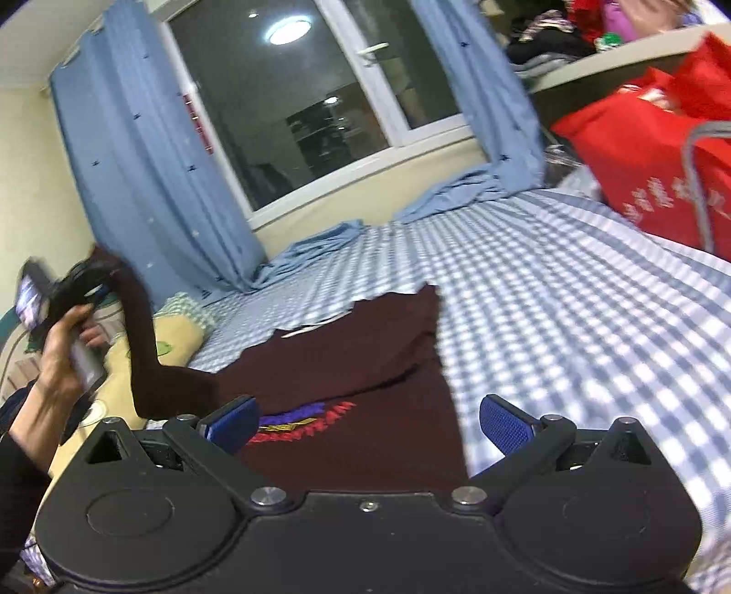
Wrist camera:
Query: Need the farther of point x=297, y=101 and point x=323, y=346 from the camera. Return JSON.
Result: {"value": "point x=297, y=101"}
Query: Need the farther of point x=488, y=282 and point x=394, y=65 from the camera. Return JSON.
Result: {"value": "point x=394, y=65"}
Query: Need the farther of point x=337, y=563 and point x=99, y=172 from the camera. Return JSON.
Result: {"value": "point x=99, y=172"}
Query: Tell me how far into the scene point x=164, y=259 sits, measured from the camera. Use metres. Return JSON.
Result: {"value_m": 1.5}
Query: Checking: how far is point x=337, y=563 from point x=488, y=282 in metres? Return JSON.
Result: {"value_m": 0.6}
